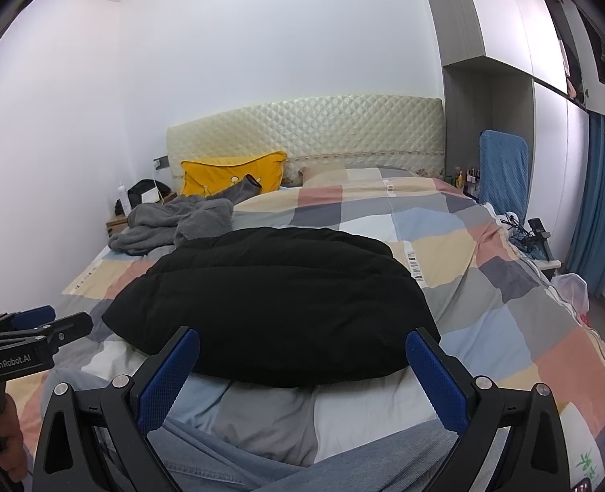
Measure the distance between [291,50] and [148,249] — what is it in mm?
1313

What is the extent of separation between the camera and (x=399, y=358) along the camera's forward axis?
0.278 m

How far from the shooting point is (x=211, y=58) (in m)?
1.162

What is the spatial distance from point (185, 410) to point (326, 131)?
53.68 inches

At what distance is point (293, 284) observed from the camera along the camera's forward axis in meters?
0.349

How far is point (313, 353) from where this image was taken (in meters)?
0.289

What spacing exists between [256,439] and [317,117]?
139.9 centimetres

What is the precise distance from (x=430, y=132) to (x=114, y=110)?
2189 mm

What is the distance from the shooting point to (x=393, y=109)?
1171 millimetres

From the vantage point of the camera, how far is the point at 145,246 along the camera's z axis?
32.21 inches

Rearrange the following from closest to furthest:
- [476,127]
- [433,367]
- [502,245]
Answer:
[433,367]
[502,245]
[476,127]

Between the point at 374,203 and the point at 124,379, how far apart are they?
93.8 cm

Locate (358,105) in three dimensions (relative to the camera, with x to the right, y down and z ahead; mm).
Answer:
(308, -779, 1189)

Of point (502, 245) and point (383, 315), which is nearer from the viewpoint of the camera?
point (383, 315)

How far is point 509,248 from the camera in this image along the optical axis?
22.44 inches

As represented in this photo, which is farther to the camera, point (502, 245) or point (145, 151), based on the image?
point (145, 151)

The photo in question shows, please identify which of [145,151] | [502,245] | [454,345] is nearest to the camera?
[454,345]

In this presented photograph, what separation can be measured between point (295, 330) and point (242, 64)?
60.71 inches

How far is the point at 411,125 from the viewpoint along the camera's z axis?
1.198 metres

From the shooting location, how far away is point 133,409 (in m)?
0.053

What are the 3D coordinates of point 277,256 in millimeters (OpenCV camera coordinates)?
(-41, 17, 398)

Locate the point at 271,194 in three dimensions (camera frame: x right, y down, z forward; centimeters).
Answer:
(-13.1, -21.8, 102.5)

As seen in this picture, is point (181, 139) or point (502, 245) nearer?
point (502, 245)
